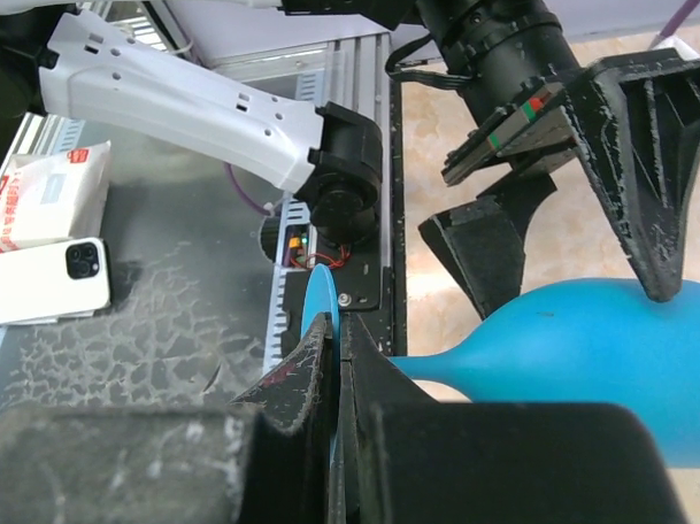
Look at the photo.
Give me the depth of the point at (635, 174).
15.6 cm.
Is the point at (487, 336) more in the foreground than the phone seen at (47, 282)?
Yep.
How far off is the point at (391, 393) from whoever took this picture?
8.3 cm.
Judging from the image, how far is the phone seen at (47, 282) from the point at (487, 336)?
53.6 cm.
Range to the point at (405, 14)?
22.3 cm.
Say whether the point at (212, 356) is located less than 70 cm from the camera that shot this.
Yep.
